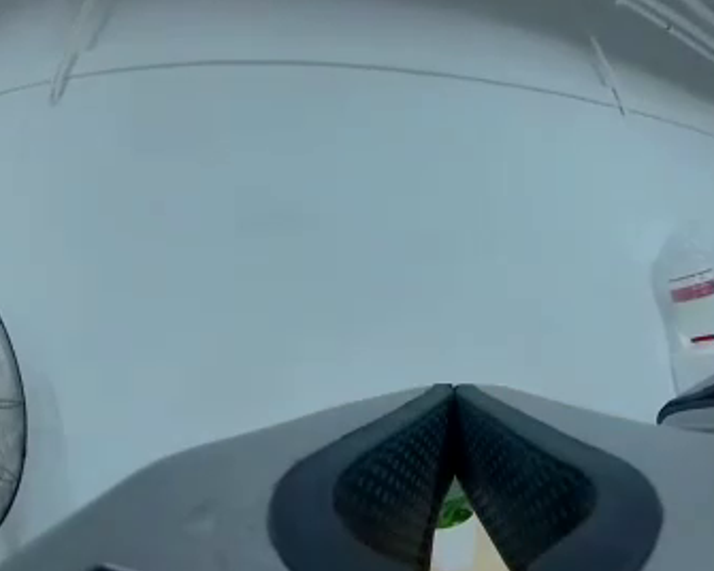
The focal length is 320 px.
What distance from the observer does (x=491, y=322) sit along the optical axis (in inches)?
34.10

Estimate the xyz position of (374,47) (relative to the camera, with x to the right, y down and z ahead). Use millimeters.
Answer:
(21, -888, 1024)

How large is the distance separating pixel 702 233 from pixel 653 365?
0.556m

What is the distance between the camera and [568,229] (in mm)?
953

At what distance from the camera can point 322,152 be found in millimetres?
919

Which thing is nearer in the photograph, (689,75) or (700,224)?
(700,224)

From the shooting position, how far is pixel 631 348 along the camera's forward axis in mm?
884

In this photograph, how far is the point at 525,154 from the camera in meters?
0.998

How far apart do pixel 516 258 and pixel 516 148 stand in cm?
44.3

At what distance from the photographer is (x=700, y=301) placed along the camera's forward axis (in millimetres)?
761

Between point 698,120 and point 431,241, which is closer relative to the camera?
point 431,241

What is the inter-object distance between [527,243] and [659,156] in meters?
1.149

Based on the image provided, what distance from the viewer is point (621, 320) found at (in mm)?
903

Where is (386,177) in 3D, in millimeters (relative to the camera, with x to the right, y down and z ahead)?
(81, -319, 924)

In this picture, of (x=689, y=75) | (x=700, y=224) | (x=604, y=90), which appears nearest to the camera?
(x=700, y=224)

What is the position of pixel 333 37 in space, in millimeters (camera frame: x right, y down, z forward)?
(-137, -916, 1015)

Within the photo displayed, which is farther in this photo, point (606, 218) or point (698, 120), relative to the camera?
point (698, 120)

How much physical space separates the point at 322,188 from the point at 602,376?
3.498 ft

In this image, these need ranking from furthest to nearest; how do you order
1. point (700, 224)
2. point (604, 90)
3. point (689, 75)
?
point (689, 75), point (604, 90), point (700, 224)

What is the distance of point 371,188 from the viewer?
35.92 inches

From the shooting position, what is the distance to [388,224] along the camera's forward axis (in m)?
0.896

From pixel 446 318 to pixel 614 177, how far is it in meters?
1.017

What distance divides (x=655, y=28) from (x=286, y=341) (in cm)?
367.9
